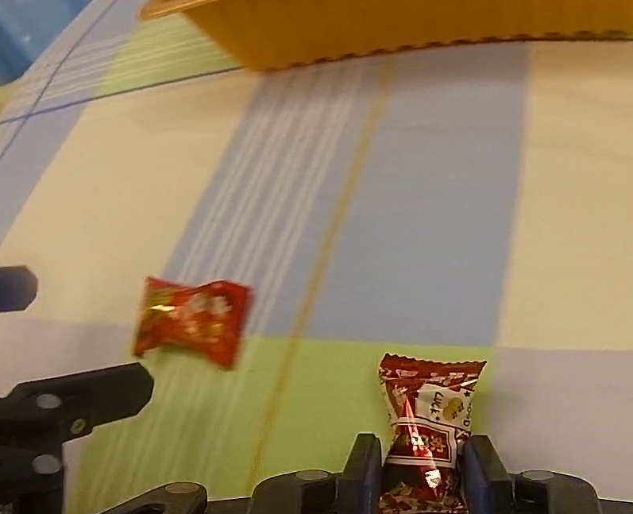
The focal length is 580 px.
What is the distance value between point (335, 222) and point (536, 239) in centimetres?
8.1

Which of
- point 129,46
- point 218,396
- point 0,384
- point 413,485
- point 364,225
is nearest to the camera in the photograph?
point 413,485

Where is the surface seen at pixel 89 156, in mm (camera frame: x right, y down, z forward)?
(-144, -64, 352)

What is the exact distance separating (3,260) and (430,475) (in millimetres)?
292

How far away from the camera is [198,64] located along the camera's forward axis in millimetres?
369

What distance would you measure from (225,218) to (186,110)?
0.347ft

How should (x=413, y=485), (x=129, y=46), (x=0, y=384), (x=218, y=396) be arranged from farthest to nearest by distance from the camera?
(x=129, y=46) → (x=0, y=384) → (x=218, y=396) → (x=413, y=485)

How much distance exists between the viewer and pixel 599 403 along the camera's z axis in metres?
0.16

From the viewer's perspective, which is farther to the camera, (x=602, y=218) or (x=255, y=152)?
(x=255, y=152)

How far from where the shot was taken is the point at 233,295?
0.23 meters

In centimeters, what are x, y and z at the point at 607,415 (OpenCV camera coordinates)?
(8.6, 4.7, 15.7)

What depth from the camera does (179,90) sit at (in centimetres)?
35.8

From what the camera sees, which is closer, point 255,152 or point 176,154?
point 255,152

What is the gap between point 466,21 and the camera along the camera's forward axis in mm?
267

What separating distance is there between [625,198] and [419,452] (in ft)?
0.43

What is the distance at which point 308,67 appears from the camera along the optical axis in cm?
32.1

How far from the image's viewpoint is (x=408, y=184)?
24.2cm

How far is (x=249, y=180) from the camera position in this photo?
27.8cm

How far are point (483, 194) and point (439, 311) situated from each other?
55 mm

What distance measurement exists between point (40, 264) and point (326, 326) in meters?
0.18

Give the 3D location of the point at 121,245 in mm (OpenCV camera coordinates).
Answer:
(-97, -7, 285)

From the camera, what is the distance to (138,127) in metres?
0.35

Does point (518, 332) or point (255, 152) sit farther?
point (255, 152)
